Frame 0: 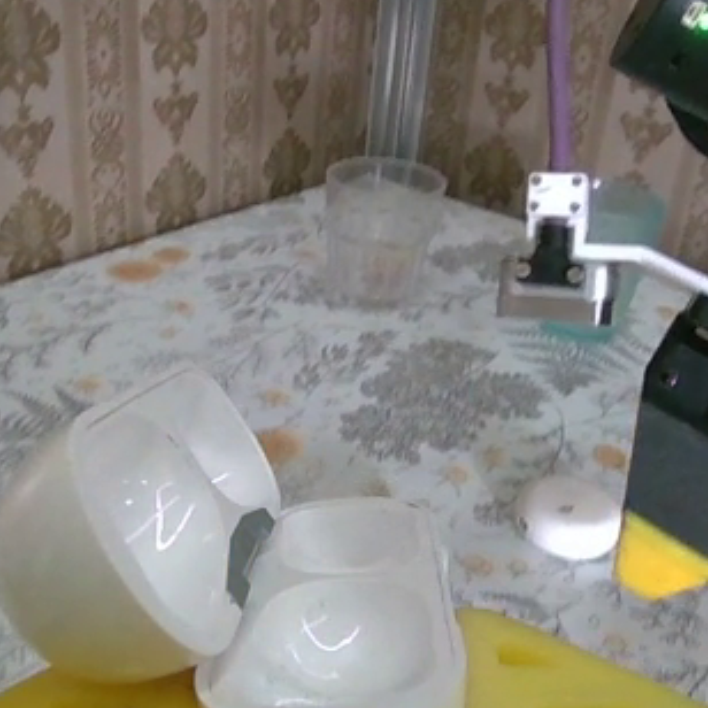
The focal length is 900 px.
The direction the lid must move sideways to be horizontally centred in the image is right.
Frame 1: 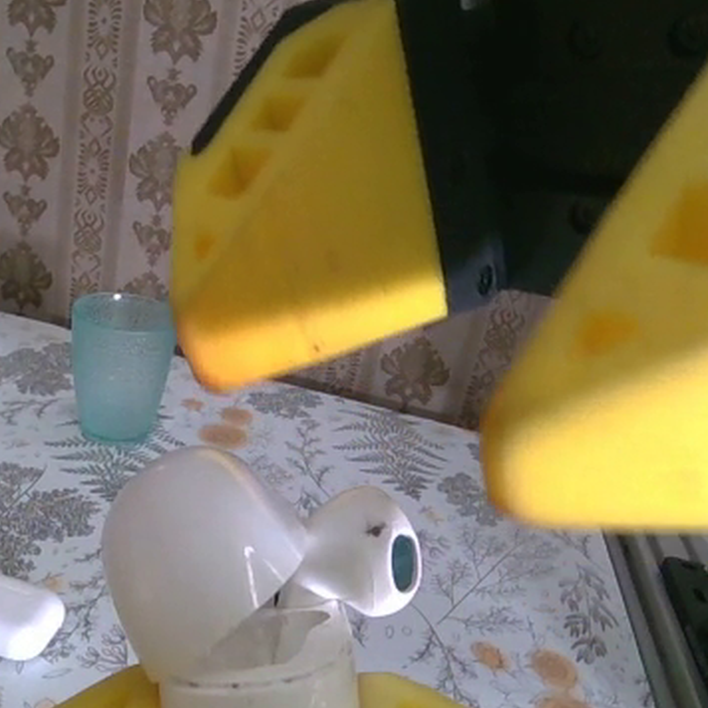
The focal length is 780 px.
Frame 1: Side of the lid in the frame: left.
